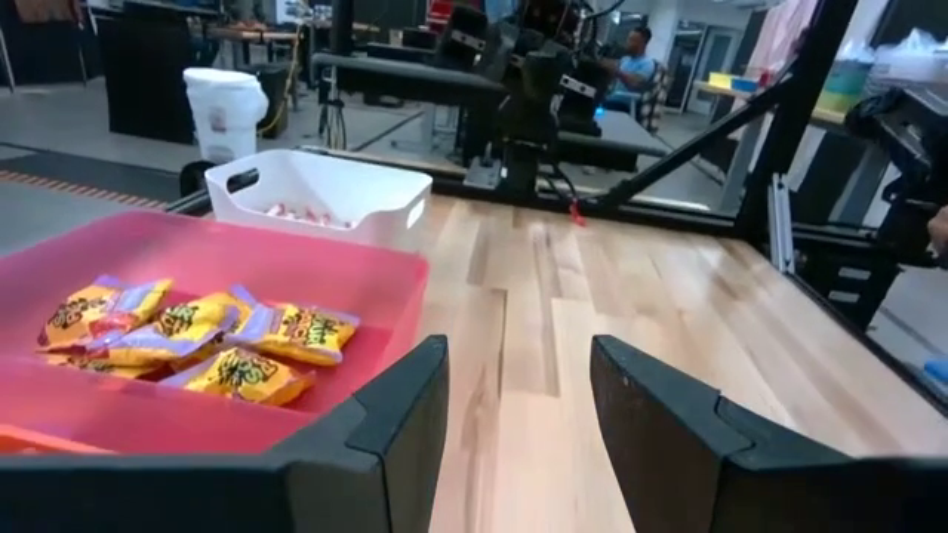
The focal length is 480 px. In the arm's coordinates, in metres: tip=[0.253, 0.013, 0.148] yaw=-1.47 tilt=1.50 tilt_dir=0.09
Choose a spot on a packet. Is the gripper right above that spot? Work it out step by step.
Packet: pixel (113, 305)
Spot straight below the gripper: below the picture
Offset right in the picture ≈ -0.238 m
Offset up in the picture ≈ 0.187 m
Picture right, in the arm's axes = (cos(yaw), sin(yaw)) = (cos(-1.47), sin(-1.47)) = (0.101, -0.995)
Picture up, in the arm's axes = (-sin(yaw), cos(yaw)) = (0.995, 0.101)
Move = offset right * picture right + offset up * picture up = -0.238 * (0.101, -0.995) + 0.187 * (0.995, 0.101) = (0.162, 0.256) m
Target = tip + move = (0.253, 0.013) + (0.162, 0.256) = (0.415, 0.269) m
Length of the move = sqrt(0.162^2 + 0.256^2) = 0.303 m
Lined up (within 0.02 m)? 0.303 >= 0.02, so no
